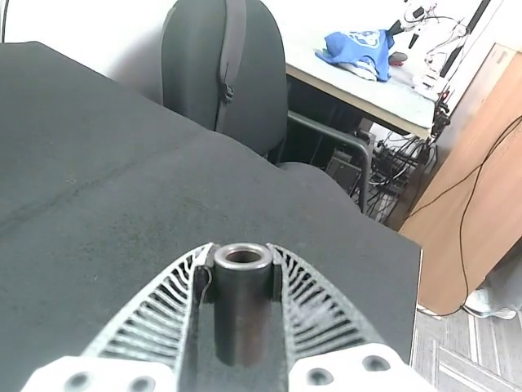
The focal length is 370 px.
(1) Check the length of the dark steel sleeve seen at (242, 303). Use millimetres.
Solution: Estimated 43 mm.
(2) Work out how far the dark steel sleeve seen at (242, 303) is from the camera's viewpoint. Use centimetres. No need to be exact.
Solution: It's about 12 cm away.
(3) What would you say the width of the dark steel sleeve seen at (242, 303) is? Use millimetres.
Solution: Around 19 mm across.
